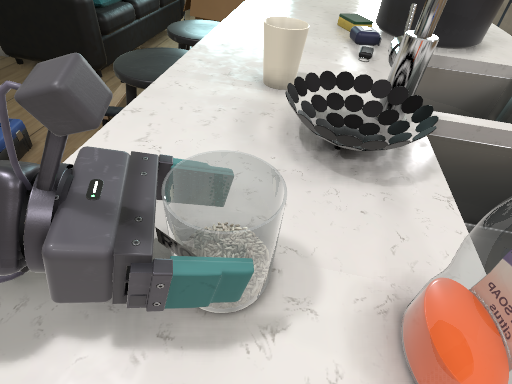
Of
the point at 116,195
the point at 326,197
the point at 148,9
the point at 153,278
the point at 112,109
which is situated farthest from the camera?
the point at 148,9

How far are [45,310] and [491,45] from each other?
1.24 metres

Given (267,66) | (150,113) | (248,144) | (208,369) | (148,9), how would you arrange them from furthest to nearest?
(148,9) → (267,66) → (150,113) → (248,144) → (208,369)

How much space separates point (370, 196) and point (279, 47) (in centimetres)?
30.3

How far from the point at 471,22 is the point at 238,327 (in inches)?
38.96

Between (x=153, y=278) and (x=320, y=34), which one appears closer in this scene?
(x=153, y=278)

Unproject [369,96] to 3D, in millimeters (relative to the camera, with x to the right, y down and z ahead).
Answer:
(215, -181, 581)

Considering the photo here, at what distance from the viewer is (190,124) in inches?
17.85

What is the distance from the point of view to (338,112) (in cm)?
52.2

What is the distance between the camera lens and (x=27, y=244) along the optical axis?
0.544ft

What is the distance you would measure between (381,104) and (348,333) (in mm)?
353

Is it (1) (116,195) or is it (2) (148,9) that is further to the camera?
(2) (148,9)

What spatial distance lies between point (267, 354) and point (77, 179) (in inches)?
7.01

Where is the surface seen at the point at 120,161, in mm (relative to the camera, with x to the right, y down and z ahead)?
(-95, -21, 216)

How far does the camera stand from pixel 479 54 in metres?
0.85

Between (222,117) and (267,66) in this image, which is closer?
(222,117)

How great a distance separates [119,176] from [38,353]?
0.14m

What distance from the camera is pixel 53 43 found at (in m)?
2.41

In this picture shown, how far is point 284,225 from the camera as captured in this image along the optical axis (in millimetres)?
321

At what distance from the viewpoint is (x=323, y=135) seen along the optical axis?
370mm

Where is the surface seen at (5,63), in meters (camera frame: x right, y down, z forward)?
(-2.180, -1.118, 2.674)

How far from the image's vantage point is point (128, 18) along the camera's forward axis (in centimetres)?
273.6

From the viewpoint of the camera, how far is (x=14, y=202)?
0.17 m
